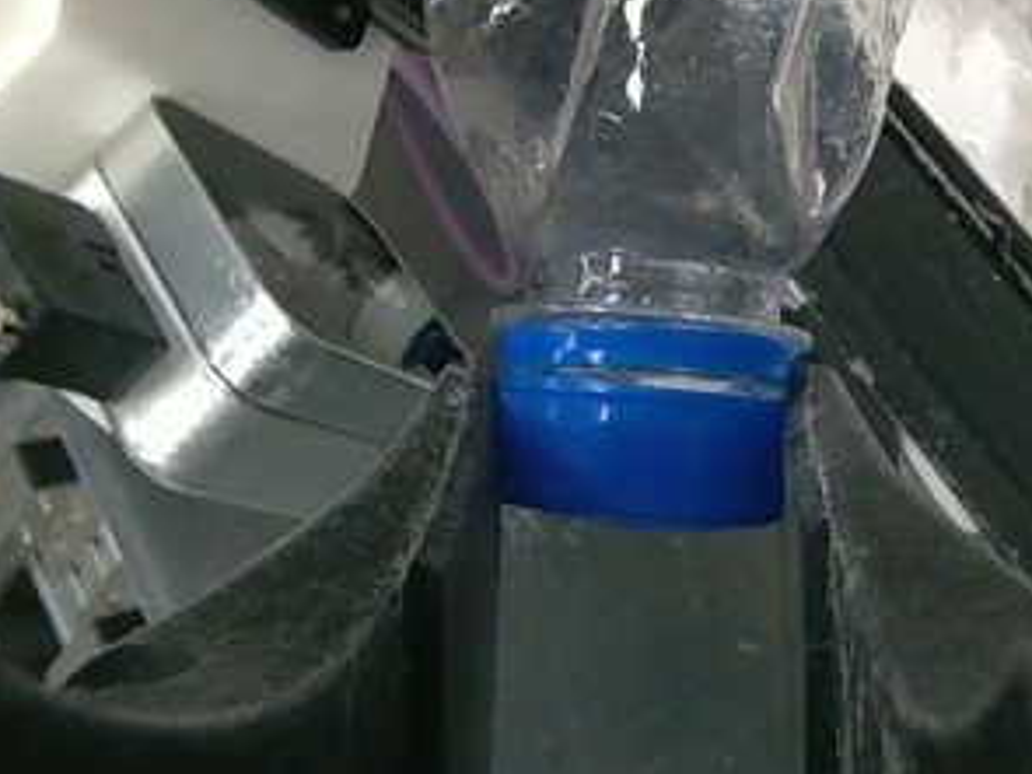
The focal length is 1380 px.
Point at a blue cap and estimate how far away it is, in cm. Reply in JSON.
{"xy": [634, 422], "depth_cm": 13.0}
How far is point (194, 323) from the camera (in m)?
0.152
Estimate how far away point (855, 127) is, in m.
0.141
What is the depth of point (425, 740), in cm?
9.9
